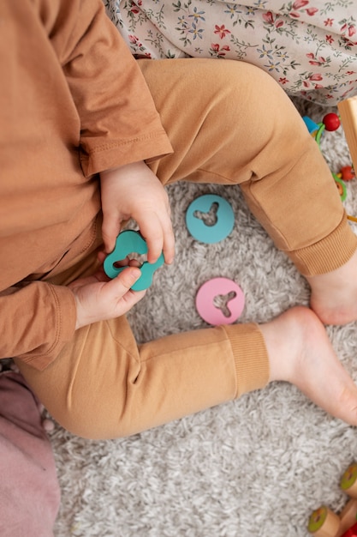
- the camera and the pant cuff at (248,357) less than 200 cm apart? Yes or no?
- Yes.
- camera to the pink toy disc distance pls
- 90.3 cm.
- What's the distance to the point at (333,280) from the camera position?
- 84.1 cm.
